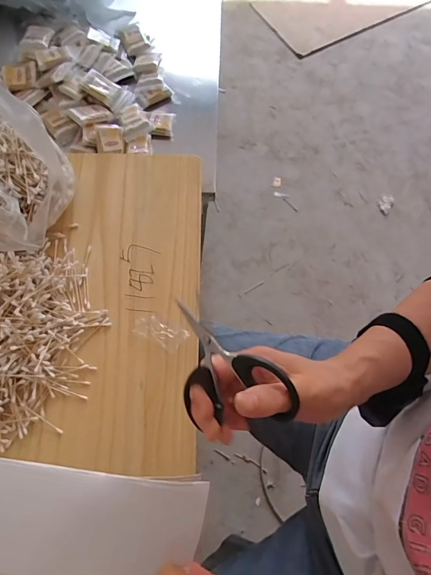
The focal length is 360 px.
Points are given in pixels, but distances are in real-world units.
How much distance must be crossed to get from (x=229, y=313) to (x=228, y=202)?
38.7 cm

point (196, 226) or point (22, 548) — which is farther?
point (196, 226)

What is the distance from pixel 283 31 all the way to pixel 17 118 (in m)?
1.392

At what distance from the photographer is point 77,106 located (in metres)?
0.737

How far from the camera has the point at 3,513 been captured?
0.711 feet

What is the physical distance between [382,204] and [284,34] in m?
0.823

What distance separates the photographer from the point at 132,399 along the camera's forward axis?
0.523 m

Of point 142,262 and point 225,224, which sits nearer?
point 142,262

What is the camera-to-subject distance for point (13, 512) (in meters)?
0.217

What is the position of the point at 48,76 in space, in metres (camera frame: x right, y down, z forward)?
(-0.340, -0.429, 0.719)

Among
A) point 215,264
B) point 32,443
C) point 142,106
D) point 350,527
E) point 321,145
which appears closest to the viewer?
point 350,527

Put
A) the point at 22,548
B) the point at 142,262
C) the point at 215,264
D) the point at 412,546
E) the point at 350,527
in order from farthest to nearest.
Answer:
the point at 215,264
the point at 142,262
the point at 350,527
the point at 412,546
the point at 22,548

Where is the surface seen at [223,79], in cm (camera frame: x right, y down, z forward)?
(3.0, -81.7, 140.6)

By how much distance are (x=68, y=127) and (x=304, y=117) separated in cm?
92.9

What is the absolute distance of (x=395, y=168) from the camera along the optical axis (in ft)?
3.874

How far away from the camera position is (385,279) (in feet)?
3.916

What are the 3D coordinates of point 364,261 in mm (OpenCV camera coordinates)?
(468, -83, 1146)

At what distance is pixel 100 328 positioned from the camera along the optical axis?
0.559 m

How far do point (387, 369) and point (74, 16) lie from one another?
99.6 centimetres

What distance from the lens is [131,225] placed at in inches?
24.32

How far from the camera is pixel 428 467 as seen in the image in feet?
0.924

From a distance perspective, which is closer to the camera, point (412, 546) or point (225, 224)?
point (412, 546)

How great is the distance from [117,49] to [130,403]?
0.761 metres
